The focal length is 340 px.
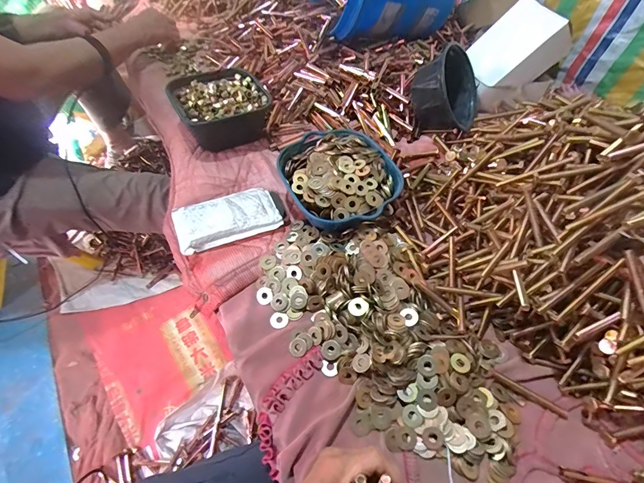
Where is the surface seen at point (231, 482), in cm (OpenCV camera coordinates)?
(-11.6, 31.2, 43.3)

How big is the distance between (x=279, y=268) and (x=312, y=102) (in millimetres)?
392

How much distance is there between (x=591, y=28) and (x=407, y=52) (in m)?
0.442

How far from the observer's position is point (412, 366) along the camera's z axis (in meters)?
0.442

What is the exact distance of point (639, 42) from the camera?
0.729 m

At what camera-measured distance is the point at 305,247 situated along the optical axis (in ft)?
1.710

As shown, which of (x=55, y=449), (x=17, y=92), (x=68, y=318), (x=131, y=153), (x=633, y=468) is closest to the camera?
(x=633, y=468)

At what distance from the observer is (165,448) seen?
30.70 inches

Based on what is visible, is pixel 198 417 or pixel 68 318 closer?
pixel 198 417

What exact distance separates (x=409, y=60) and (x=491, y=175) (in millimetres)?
383

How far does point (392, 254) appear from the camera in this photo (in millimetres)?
529

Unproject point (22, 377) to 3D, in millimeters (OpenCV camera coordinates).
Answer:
(-765, 347, 857)

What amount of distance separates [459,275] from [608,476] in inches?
11.16

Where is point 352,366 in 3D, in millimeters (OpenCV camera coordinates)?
(40, 163, 439)

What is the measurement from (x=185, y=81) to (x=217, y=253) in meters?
0.384

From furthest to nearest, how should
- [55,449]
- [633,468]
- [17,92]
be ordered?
1. [55,449]
2. [17,92]
3. [633,468]

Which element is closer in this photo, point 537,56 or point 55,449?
point 537,56

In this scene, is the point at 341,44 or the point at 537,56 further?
the point at 341,44

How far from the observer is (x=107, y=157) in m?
1.205

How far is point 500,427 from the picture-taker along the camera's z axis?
0.403 metres

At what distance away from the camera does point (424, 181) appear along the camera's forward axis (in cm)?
62.6

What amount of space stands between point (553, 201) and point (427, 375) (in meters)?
0.302

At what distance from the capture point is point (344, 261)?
0.507 meters
